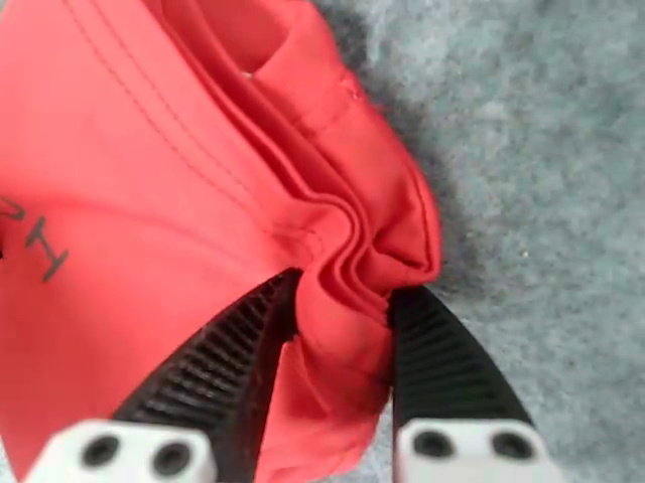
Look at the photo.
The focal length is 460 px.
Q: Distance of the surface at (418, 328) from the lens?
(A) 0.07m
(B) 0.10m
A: (B)
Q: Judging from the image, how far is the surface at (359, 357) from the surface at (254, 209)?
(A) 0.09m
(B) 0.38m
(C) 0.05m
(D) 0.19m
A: (C)
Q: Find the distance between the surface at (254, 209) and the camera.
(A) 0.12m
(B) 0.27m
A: (A)
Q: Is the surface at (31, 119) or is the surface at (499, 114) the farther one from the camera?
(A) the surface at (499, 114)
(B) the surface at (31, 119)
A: (B)
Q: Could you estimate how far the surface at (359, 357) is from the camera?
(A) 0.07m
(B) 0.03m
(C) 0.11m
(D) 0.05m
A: (C)
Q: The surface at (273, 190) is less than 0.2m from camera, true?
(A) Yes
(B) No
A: (A)
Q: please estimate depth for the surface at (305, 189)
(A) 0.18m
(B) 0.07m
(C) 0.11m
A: (C)
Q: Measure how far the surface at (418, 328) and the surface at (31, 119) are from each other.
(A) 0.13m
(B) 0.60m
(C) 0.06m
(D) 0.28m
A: (A)
